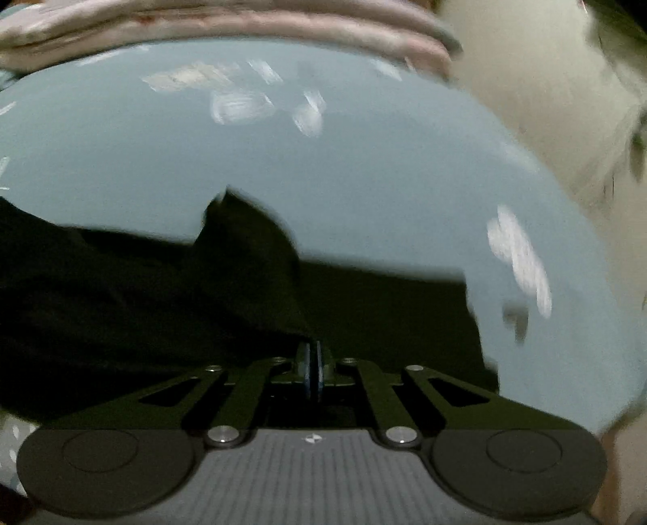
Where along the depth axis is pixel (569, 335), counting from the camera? Pixel (569, 335) sits about 0.219 m away.
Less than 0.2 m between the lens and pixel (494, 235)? No.
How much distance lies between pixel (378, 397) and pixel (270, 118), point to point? Just about 0.342 m.
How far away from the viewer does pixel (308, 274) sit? 0.187 m or so.
